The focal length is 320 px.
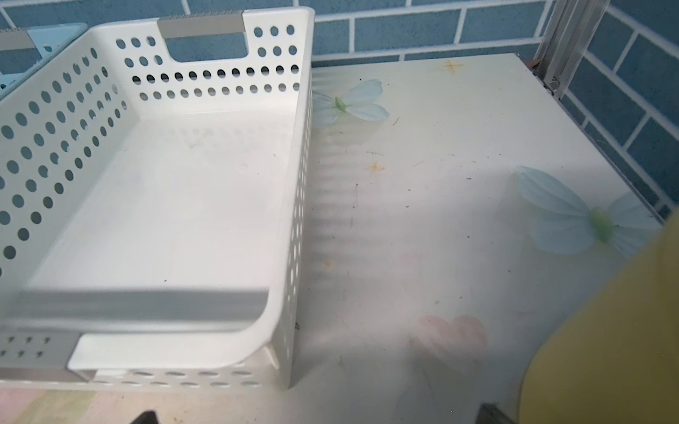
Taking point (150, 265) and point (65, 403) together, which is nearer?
point (65, 403)

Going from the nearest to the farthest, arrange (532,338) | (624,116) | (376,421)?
(376,421), (532,338), (624,116)

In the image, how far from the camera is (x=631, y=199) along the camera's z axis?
256mm

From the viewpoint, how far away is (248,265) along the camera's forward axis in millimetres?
210

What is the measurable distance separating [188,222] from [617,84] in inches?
17.10

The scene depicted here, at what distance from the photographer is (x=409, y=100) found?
360 millimetres

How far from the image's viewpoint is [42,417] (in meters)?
0.15

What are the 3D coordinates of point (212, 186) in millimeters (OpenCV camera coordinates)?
(-108, -20, 262)

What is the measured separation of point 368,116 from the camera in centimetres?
34.1

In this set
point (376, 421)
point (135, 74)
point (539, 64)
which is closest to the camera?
point (376, 421)

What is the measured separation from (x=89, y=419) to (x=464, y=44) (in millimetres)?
491

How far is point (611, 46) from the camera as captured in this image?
0.37m

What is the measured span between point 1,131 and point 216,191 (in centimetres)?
14.3

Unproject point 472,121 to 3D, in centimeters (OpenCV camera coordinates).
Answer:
(12.6, -7.9, 32.9)

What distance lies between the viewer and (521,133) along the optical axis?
31.5 centimetres

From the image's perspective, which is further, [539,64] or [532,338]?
[539,64]

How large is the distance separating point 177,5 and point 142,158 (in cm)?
19.1

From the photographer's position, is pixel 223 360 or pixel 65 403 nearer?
pixel 223 360

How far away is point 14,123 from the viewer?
0.678 feet

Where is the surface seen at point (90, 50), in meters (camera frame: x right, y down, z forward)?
(-0.230, -0.139, 0.283)

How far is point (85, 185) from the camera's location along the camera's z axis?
25.7cm

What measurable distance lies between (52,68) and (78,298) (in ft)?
0.58
